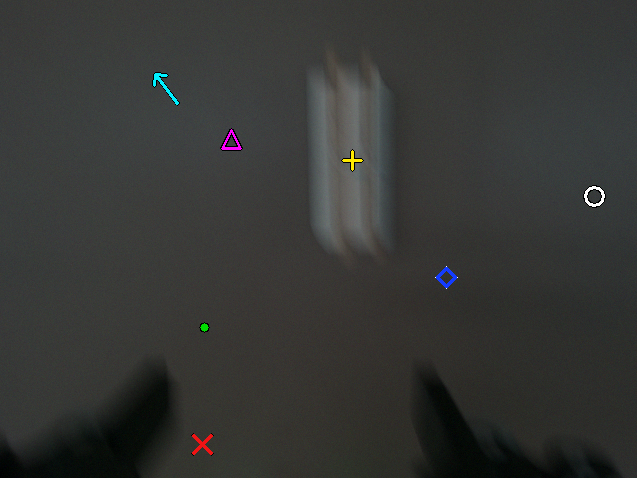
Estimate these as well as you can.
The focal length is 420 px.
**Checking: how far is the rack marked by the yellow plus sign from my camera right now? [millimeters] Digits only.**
528

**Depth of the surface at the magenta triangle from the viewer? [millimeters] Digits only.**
627

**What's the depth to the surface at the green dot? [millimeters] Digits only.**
676

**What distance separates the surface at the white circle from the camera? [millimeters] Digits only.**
611

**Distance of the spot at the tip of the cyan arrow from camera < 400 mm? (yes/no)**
No.

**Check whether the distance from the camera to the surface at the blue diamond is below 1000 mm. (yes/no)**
Yes.

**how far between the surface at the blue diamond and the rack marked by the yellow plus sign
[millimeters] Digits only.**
251

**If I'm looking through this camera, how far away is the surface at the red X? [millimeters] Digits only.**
709

